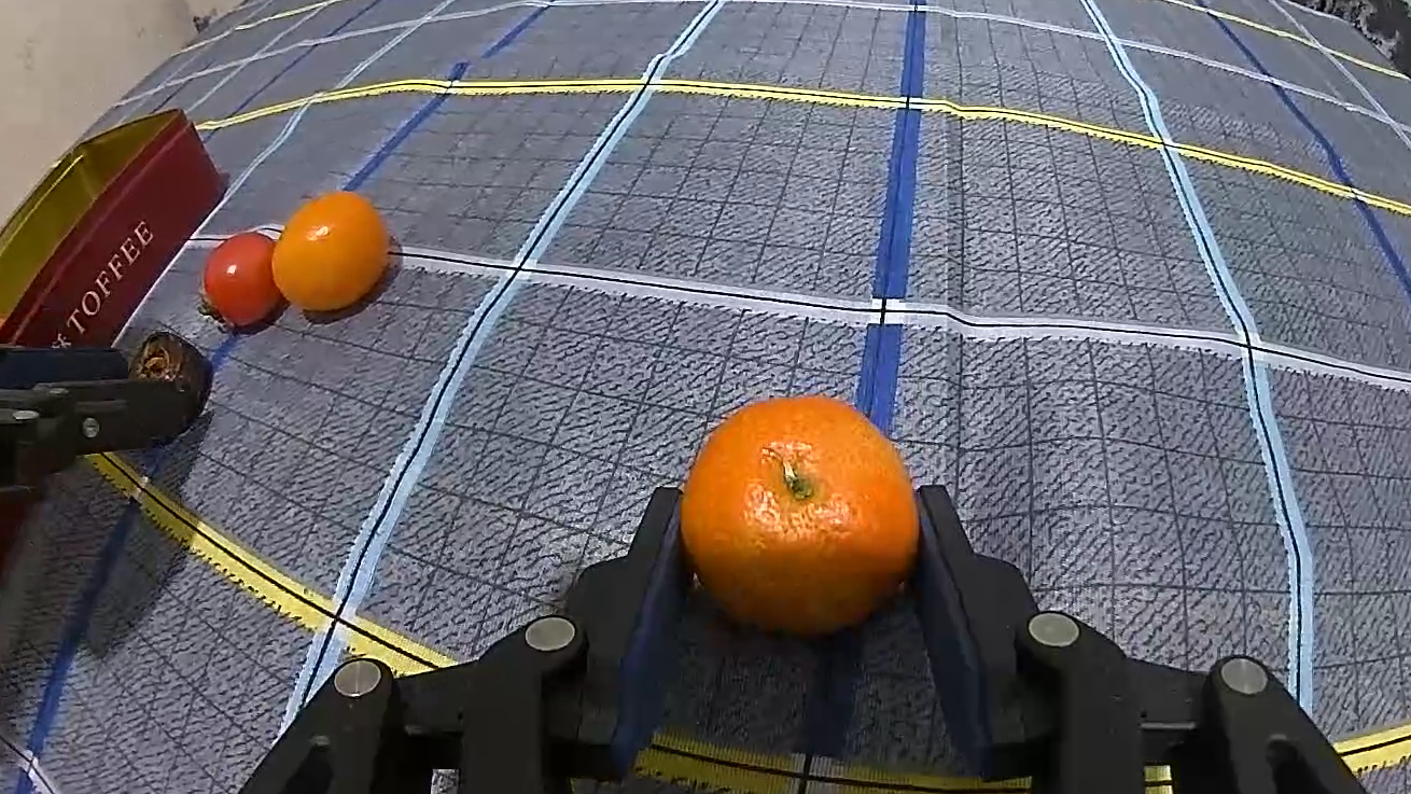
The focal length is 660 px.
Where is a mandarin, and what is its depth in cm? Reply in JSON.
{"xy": [798, 514], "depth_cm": 9.5}
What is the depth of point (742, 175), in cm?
20.3
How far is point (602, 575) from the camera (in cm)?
8.8
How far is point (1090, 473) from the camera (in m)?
0.130
